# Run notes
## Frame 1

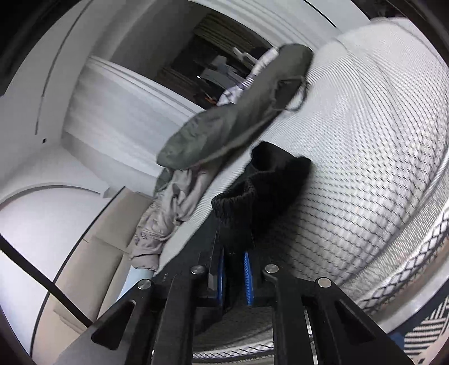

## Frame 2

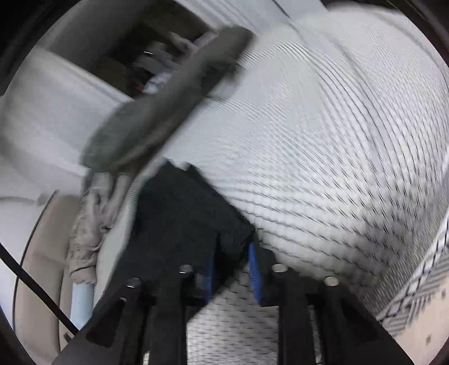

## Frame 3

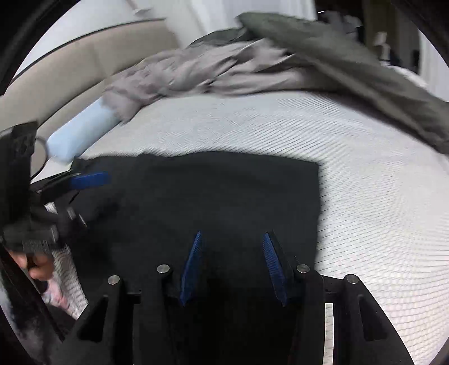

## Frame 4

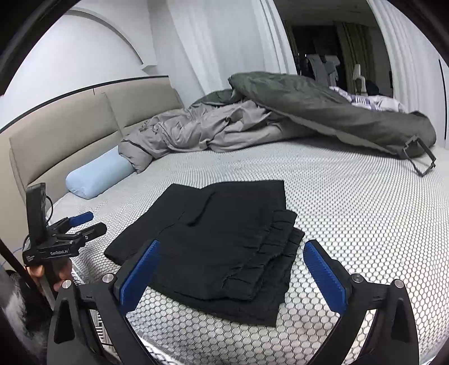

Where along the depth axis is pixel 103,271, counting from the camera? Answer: around 21.9 cm
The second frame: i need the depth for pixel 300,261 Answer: around 13.0 cm
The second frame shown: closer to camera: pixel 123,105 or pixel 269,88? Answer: pixel 269,88
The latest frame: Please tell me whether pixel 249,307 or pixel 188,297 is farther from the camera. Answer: pixel 188,297
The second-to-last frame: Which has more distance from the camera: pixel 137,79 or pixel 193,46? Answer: pixel 193,46
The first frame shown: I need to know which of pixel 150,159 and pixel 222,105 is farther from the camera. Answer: pixel 150,159
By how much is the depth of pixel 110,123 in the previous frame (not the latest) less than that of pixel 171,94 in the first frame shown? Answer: 108.7 cm
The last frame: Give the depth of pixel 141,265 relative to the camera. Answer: around 7.5 cm
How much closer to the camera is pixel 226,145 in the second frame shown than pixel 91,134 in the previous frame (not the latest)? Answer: 17.0 cm
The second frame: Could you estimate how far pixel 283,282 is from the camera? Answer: around 6.9 cm
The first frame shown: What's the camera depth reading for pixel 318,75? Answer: around 39.2 cm
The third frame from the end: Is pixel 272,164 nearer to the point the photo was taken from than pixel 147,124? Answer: yes
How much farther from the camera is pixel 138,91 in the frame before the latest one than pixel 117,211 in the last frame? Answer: 11.9 cm
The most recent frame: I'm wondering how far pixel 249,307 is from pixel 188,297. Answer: around 6.6 cm
